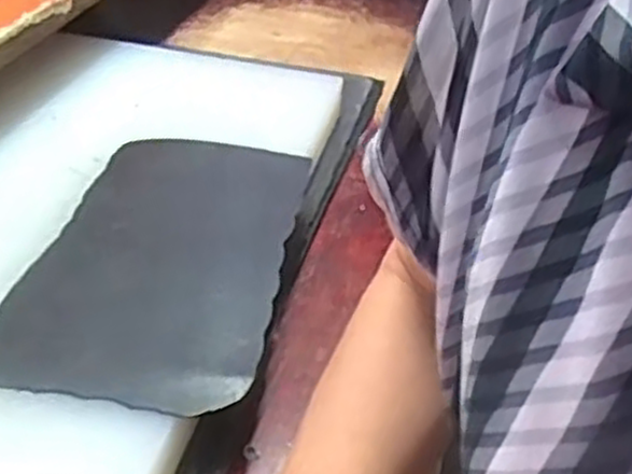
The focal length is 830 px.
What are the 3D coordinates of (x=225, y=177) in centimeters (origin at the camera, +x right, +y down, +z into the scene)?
(-7.3, -4.8, 67.3)

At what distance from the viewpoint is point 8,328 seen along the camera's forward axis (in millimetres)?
513

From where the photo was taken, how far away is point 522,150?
24.5 centimetres

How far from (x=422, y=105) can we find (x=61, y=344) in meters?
0.293

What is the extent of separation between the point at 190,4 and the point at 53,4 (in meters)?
0.608

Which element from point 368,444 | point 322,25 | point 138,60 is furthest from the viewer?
point 322,25

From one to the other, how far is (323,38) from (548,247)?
0.888 m

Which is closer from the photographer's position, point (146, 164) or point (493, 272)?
point (493, 272)

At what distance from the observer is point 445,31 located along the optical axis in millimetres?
307

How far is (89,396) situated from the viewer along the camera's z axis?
46.9cm

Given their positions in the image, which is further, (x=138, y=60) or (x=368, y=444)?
(x=138, y=60)

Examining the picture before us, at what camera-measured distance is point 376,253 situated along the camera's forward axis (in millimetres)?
704

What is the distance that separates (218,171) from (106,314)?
183mm

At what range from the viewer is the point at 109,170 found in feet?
2.179

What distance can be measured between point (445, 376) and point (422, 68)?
0.394ft

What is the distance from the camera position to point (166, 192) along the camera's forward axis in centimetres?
64.9

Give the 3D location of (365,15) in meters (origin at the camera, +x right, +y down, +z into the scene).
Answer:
(0.070, -0.312, 1.173)

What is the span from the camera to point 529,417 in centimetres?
25.1

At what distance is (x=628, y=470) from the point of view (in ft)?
0.765

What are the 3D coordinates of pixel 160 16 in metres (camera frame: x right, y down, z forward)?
(-0.237, -0.336, 1.264)

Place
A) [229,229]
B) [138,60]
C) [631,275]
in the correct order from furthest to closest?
[138,60] → [229,229] → [631,275]

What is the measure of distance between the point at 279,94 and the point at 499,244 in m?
0.646

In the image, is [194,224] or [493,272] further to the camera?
[194,224]
